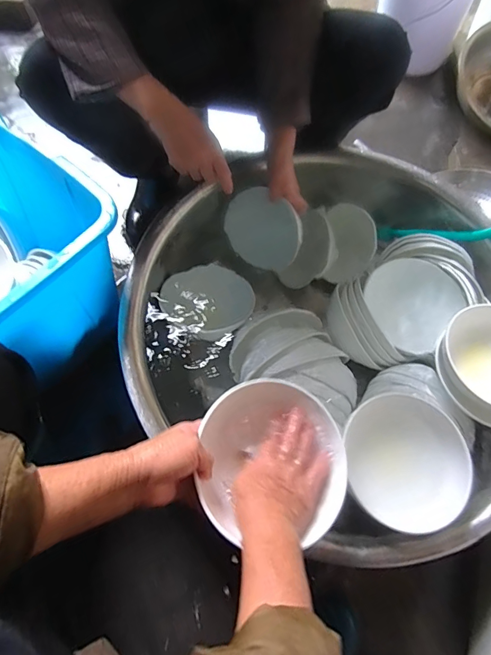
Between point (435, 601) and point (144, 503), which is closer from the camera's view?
point (144, 503)

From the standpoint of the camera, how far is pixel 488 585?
0.671m

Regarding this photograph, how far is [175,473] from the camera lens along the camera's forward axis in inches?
17.22

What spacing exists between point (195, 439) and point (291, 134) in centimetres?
53.8

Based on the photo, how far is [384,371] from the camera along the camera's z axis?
0.706 m

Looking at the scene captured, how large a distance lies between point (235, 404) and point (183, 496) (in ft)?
0.377

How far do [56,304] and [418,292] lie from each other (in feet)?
2.022

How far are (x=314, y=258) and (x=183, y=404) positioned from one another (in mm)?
350

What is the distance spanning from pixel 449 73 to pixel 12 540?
1.474 metres

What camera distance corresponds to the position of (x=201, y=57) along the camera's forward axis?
69.1 cm

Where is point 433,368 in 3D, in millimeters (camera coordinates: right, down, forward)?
(319, 66, 682)

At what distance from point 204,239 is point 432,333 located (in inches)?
18.07

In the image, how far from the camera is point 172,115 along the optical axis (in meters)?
0.549

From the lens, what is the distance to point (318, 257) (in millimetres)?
749

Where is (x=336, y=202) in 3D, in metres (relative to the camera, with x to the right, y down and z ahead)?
(0.198, -0.274, 0.843)

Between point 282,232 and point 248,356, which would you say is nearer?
point 248,356

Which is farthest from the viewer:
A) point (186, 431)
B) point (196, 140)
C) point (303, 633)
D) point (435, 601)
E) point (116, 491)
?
point (435, 601)

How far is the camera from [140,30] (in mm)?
633

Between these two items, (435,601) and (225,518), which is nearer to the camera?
(225,518)

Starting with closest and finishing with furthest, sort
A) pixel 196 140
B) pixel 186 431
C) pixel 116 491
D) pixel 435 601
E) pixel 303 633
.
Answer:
pixel 303 633
pixel 116 491
pixel 186 431
pixel 196 140
pixel 435 601

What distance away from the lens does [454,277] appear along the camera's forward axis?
0.743 meters

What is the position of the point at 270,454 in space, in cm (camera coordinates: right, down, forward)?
(3.2, 15.4, 52.4)

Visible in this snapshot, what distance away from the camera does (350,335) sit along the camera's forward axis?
0.716 m
